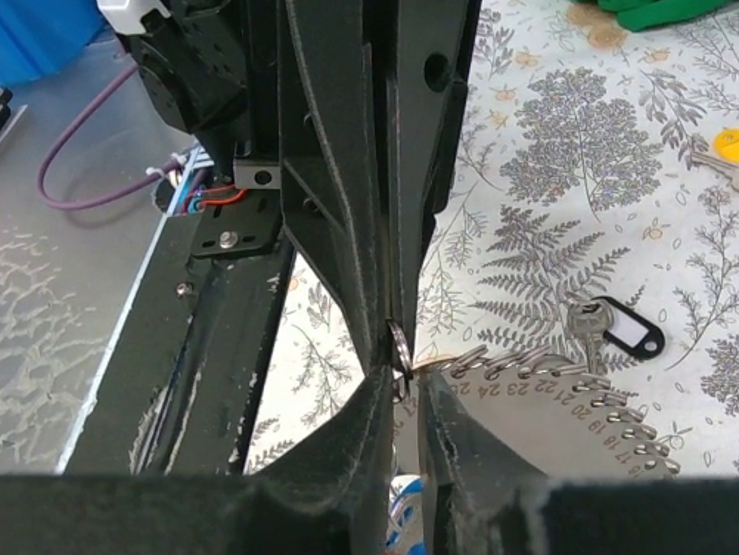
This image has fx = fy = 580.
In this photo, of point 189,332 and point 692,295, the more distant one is point 189,332.
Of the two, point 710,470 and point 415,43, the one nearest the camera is point 415,43.
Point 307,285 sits 40.4cm from the camera.
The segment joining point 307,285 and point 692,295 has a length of 24.1cm.
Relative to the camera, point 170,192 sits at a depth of 52.2cm.
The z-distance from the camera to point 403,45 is 15.1cm.
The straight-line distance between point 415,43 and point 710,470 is 23.3cm.
